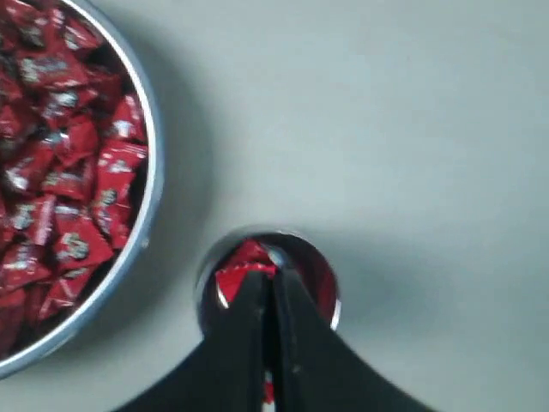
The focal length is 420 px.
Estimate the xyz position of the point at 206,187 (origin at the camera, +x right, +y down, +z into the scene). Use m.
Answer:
(-0.043, 0.000, 0.270)

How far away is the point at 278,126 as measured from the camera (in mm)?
280

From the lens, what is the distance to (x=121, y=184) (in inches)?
9.34

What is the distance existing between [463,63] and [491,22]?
1.56 inches

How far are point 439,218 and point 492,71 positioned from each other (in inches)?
4.51

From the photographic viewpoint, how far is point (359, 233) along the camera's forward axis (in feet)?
0.92

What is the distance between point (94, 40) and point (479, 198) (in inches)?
10.47

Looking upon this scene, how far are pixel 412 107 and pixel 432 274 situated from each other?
11.4 centimetres

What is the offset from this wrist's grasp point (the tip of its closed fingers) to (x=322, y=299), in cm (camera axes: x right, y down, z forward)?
(2.4, 2.2, 8.2)

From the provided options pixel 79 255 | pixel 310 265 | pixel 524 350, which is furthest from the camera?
pixel 524 350

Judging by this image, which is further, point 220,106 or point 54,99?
point 220,106

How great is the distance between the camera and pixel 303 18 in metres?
0.29

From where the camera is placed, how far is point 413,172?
11.35 inches

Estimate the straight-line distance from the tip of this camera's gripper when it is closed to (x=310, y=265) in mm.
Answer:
88

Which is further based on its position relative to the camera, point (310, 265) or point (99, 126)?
point (99, 126)

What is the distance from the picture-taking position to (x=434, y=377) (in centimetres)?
27.5

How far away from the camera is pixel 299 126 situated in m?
0.28

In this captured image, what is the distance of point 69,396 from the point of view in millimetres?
249

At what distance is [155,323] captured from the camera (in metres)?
0.26

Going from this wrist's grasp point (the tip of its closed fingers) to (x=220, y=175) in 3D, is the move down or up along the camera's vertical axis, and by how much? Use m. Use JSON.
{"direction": "up", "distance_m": 0.040}

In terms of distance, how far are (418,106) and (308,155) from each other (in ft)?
0.28

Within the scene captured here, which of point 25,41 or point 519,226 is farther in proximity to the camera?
point 519,226

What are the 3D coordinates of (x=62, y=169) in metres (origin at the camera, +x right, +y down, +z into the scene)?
(-0.121, -0.011, 0.245)

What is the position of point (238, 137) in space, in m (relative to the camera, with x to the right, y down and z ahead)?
(-0.022, -0.033, 0.276)

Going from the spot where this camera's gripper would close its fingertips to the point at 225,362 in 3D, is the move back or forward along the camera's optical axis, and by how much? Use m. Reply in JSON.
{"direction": "back", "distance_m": 0.048}

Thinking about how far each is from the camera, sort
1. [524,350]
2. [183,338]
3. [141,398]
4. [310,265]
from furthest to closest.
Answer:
1. [524,350]
2. [183,338]
3. [310,265]
4. [141,398]

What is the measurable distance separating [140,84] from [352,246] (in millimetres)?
163
